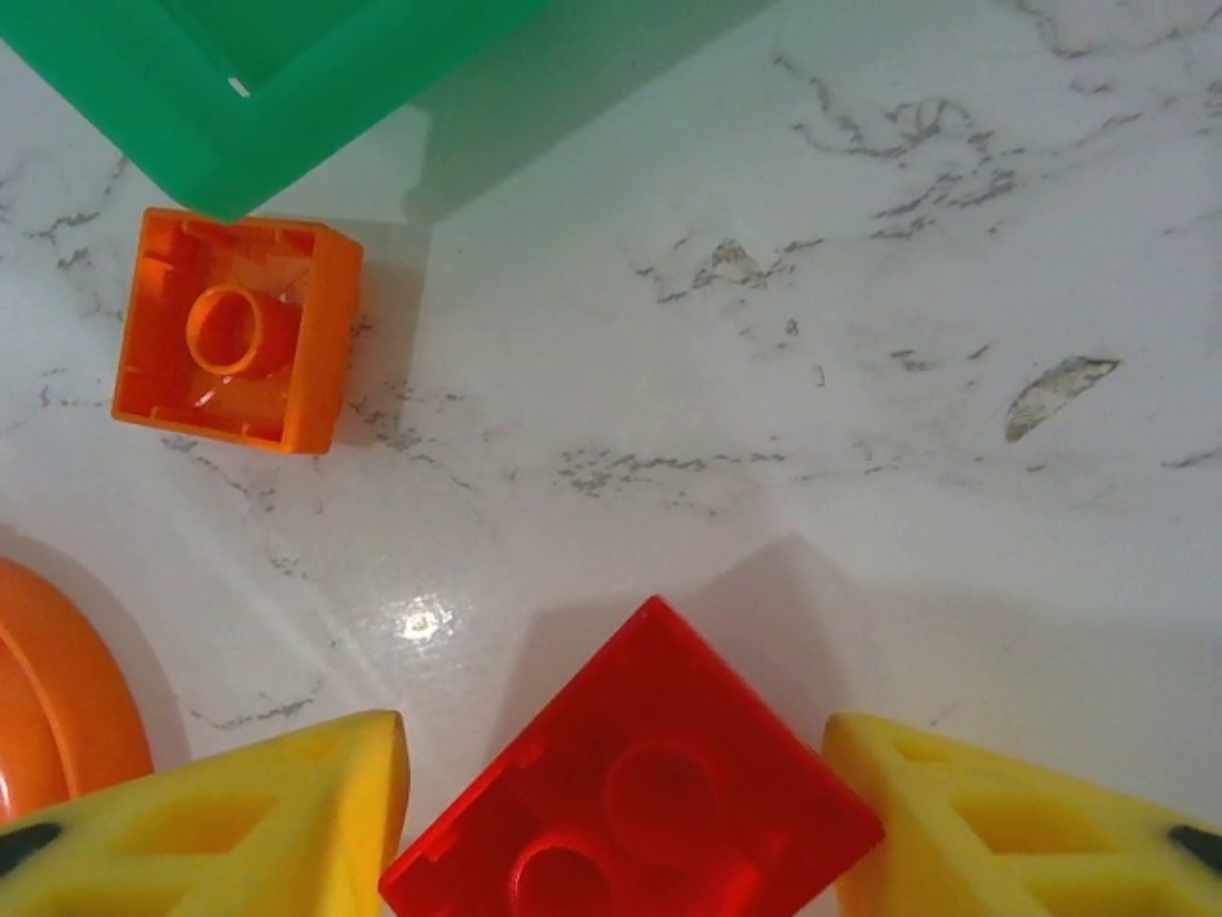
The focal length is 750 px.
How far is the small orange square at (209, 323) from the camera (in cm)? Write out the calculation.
Real size ≈ 3.3 cm
Edge pixels: (128, 310), (348, 346)
Apparent size = √((348 - 128)² + (346 - 310)²) = 223 px
Distance from the camera = focal length · real size / apparent size = 750 · 3.3 / 223 = 11.1 cm
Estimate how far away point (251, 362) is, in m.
0.104
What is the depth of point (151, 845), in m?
0.069
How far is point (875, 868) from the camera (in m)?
0.079
